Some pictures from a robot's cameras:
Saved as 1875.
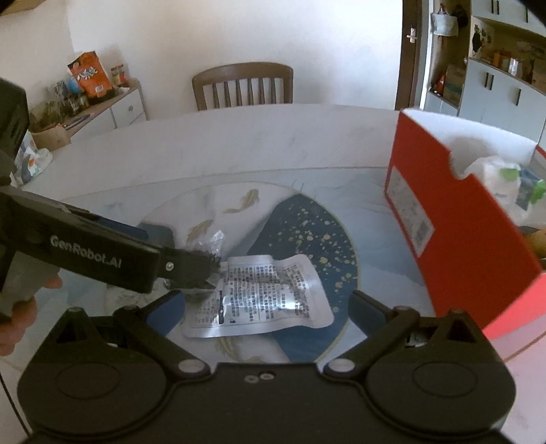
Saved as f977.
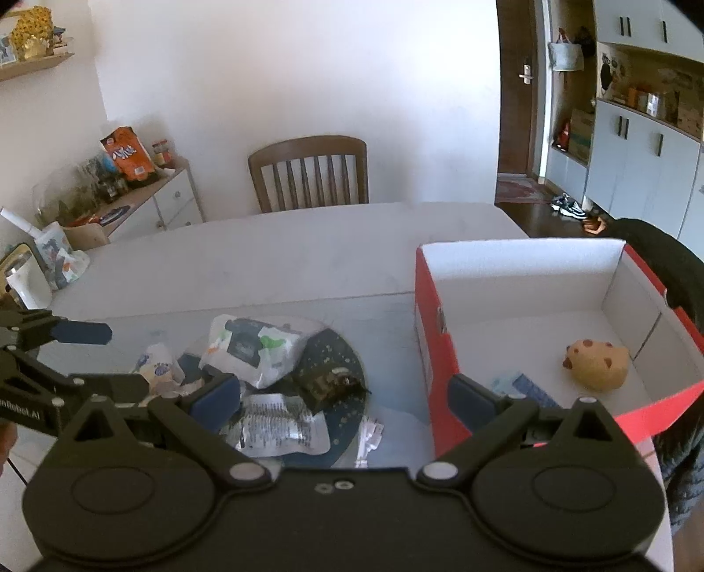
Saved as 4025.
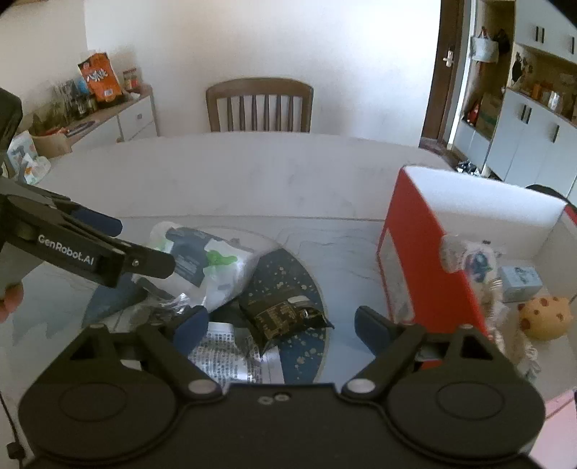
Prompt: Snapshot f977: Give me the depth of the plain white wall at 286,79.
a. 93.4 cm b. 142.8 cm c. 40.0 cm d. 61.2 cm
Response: a.

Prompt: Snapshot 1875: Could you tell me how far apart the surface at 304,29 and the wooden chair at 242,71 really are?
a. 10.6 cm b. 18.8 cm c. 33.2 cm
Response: c.

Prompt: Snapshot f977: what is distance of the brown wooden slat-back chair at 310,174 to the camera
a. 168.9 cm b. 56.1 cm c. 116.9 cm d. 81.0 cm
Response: c.

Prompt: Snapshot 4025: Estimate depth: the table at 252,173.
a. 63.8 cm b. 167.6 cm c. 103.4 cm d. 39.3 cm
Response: d.

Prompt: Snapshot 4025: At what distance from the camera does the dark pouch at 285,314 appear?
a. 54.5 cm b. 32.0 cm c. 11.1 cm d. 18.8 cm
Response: d.

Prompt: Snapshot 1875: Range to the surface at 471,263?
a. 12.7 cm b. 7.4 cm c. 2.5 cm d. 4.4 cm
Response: a.

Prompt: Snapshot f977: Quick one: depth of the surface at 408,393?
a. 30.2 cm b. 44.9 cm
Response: a.

